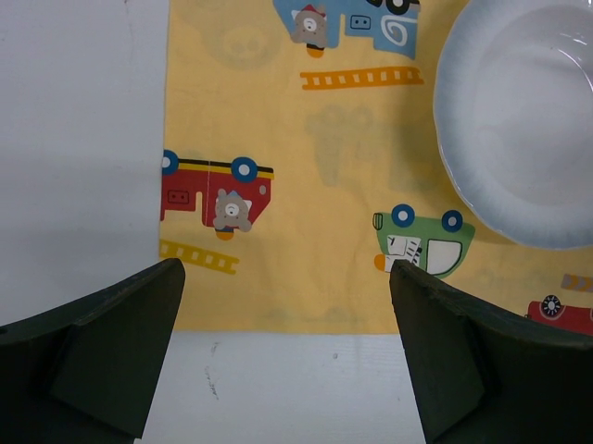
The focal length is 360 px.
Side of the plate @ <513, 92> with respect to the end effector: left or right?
Right, that's it.
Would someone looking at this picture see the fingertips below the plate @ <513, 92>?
Yes.
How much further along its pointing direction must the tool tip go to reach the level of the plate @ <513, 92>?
About 6.7 inches.
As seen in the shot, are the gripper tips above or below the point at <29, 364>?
In the shot, the gripper tips are above the point at <29, 364>.
